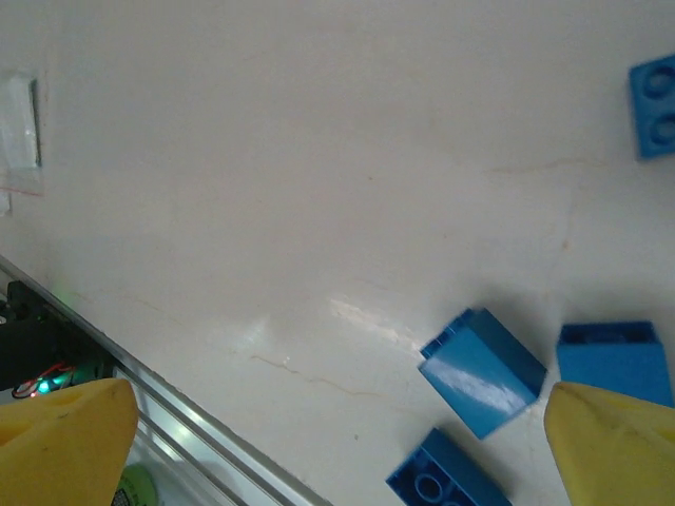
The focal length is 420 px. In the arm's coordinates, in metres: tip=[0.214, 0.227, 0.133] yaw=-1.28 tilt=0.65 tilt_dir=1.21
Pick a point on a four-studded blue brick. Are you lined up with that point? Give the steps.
Four-studded blue brick: pixel (652, 78)
Going straight down, the gripper lands at: (465, 310)
Offset right in the picture: about 0.062 m
Offset up in the picture: about 0.088 m
Picture right, in the arm's axes = (cos(yaw), sin(yaw)) = (cos(-1.28), sin(-1.28)) = (0.287, -0.958)
Picture up, in the arm's axes = (-sin(yaw), cos(yaw)) = (0.958, 0.287)
Move = offset right * picture right + offset up * picture up = 0.062 * (0.287, -0.958) + 0.088 * (0.958, 0.287) = (0.102, -0.034) m
Target = tip + move = (0.214, 0.227) + (0.102, -0.034) = (0.316, 0.193) m
Distance to move = sqrt(0.102^2 + (-0.034)^2) = 0.108 m
Lined up (within 0.02 m)? 0.108 >= 0.02, so no
